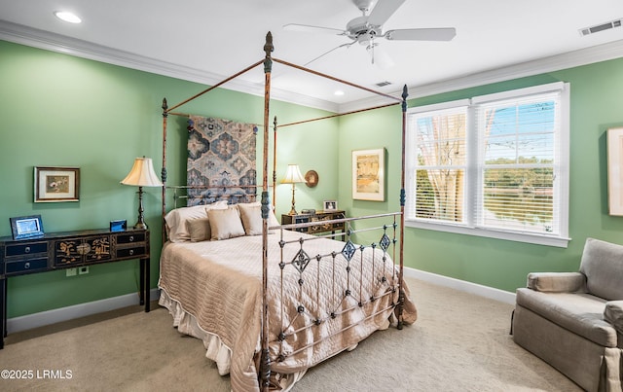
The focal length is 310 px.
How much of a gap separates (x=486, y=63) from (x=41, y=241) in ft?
15.9

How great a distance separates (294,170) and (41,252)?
3000 millimetres

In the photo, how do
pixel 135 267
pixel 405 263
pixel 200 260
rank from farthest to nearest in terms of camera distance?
pixel 405 263, pixel 135 267, pixel 200 260

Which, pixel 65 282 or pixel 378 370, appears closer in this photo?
pixel 378 370

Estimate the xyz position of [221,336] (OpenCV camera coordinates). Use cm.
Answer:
(-65, 101, 224)

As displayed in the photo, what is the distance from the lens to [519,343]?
2.65 metres

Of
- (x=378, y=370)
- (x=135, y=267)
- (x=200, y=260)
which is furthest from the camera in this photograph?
(x=135, y=267)

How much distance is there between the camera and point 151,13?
257 centimetres

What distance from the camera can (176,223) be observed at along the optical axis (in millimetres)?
3480

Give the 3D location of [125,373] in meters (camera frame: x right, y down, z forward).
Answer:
(-1.36, 1.29, 2.26)

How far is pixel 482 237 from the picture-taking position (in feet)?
12.8

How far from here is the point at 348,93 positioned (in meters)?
4.90

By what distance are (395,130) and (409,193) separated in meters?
0.98

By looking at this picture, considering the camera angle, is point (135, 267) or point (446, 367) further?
point (135, 267)

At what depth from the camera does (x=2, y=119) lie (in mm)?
2811

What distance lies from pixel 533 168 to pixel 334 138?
9.92ft

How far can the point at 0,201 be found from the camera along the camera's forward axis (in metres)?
2.82

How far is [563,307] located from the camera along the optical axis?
2322 mm

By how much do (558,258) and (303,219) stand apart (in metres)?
3.06

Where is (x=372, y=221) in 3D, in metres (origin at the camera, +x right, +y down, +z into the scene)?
(1.00, 0.42, 5.12)

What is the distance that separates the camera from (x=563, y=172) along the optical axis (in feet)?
10.8

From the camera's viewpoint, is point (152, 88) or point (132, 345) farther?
point (152, 88)

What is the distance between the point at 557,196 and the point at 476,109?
1360 mm
